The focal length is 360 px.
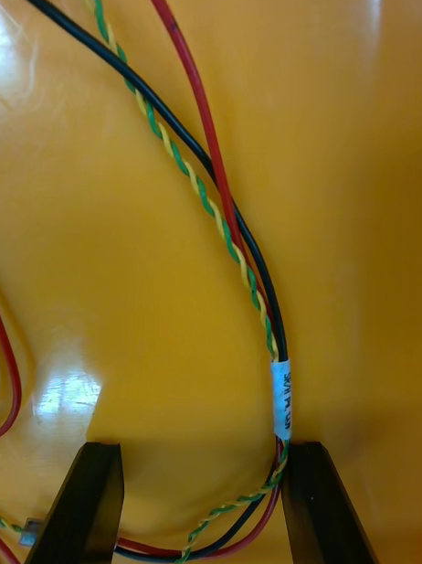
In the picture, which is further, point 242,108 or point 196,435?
point 196,435

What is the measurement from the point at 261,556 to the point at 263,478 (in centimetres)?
3.4

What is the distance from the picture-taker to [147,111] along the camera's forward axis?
0.220ft

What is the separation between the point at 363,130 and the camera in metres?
0.068

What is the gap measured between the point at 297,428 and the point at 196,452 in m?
0.028

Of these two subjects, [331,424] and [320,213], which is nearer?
[320,213]

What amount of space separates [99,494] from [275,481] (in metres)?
0.046

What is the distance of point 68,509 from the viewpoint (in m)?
0.078

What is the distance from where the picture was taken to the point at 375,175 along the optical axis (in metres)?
0.071

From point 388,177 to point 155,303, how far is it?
5.5 cm

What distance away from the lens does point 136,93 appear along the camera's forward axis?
0.215 ft

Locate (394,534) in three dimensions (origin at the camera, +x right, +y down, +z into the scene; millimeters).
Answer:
(57, 78, 112)

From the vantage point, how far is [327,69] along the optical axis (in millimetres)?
64

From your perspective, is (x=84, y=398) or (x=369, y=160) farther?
(x=84, y=398)

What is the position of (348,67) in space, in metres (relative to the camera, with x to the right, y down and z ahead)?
(0.025, -0.039, 0.064)

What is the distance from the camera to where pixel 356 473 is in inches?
4.04

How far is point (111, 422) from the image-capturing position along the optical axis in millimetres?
96

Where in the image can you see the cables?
(230, 245)
